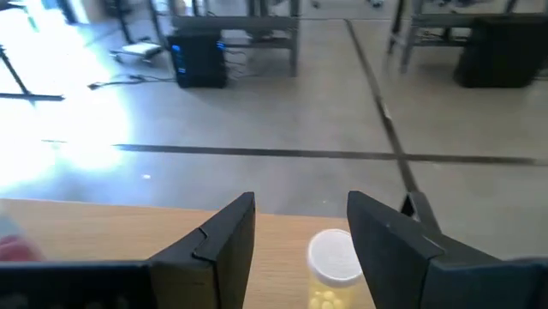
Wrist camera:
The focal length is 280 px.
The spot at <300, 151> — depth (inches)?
75.4 inches
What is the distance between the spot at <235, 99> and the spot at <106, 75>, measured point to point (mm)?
1521 millimetres
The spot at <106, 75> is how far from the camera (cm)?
291.4 centimetres
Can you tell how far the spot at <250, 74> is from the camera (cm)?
294.6 centimetres
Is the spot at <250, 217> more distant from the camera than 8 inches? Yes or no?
no
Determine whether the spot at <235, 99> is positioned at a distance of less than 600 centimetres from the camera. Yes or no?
yes
